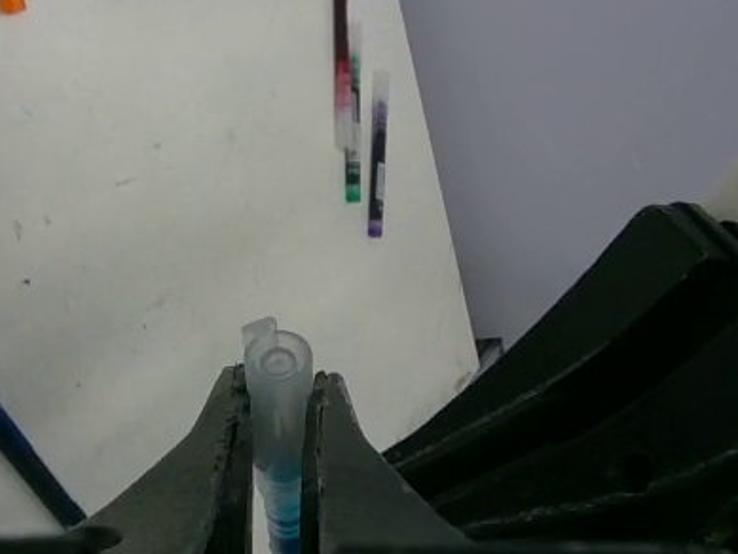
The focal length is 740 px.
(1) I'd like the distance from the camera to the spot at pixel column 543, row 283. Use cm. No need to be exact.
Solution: Looks like 75 centimetres.
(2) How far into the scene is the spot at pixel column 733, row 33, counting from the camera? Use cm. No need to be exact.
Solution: 61 centimetres, roughly.
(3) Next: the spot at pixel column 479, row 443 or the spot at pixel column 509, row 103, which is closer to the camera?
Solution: The spot at pixel column 479, row 443 is the nearer one.
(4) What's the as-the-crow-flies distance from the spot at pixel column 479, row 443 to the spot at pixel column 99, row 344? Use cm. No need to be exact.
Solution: Roughly 20 centimetres in a straight line.
